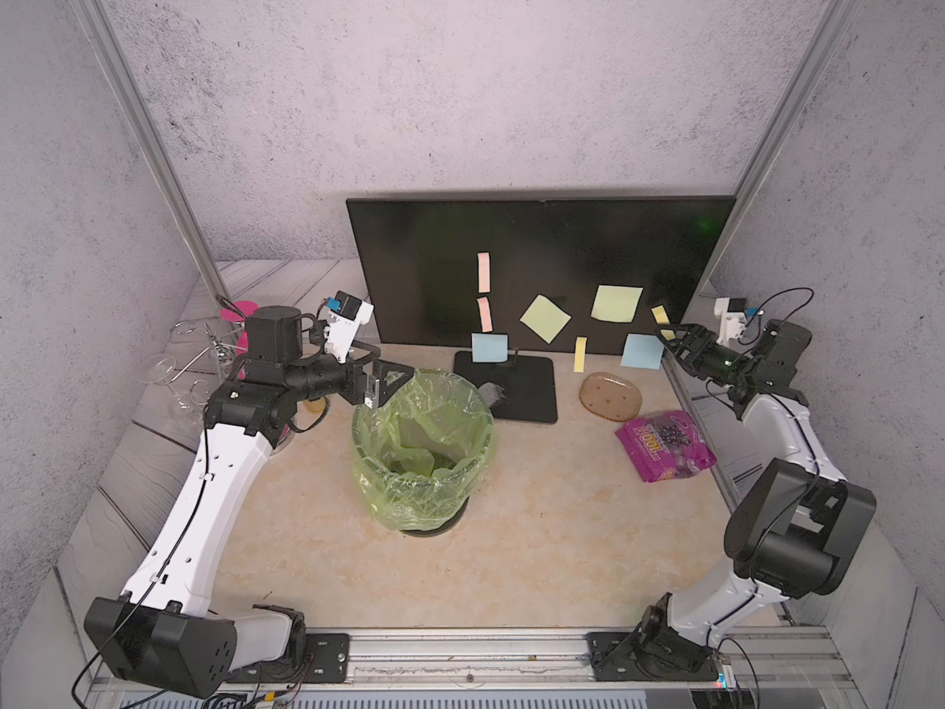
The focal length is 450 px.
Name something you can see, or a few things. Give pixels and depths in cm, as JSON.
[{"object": "clear wine glass", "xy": [160, 367], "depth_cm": 80.3}]
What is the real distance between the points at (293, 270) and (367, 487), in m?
0.626
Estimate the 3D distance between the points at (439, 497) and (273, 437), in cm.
27.8
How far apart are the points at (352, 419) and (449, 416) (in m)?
0.180
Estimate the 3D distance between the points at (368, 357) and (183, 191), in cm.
59.9
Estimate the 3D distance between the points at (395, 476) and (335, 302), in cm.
27.0
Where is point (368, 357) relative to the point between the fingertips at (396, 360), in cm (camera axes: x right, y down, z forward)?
-4.6, -0.5, 2.5
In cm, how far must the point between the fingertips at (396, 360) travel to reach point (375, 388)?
10.5
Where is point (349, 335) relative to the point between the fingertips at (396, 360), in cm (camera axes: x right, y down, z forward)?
-5.6, -3.2, -8.7
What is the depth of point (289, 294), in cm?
115.7
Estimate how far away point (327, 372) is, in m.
0.599
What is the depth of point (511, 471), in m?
0.982
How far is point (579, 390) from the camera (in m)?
1.105
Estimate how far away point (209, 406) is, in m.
0.510
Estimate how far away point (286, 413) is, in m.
0.527
